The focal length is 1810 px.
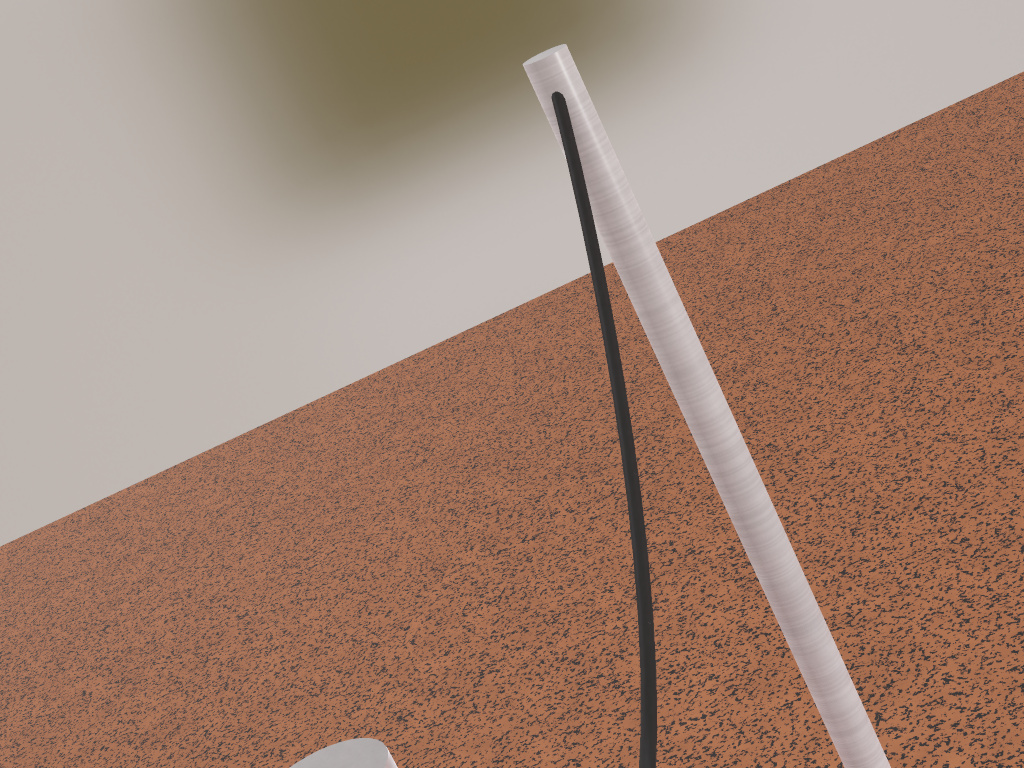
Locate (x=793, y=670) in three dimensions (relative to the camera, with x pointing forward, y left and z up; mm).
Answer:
(2518, -391, -398)

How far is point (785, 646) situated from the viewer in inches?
101.95

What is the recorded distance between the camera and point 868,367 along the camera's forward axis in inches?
134.68

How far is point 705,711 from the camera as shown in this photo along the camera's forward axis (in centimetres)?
252.3

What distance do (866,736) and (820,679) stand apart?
33 millimetres

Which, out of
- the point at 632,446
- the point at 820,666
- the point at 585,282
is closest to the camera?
the point at 632,446

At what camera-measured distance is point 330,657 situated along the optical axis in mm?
3294

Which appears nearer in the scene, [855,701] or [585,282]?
[855,701]

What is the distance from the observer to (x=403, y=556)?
360.0 centimetres

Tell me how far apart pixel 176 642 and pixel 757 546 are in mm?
3160

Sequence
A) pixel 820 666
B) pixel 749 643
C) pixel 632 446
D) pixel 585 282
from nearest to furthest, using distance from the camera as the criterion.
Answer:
pixel 632 446
pixel 820 666
pixel 749 643
pixel 585 282

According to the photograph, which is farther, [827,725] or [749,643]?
[749,643]

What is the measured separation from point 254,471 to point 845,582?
2263mm

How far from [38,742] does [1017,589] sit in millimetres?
2000

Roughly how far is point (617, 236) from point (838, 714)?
21.6cm

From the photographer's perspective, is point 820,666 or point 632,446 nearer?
point 632,446

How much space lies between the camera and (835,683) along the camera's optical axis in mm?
721

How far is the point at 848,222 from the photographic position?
4.320 metres

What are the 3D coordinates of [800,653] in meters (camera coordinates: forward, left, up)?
(0.718, -0.114, -0.107)

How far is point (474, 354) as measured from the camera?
4.718 metres

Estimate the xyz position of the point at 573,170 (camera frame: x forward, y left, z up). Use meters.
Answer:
(0.637, -0.022, 0.075)

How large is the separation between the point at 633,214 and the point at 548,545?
8.793 ft

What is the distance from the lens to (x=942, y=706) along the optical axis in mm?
2274
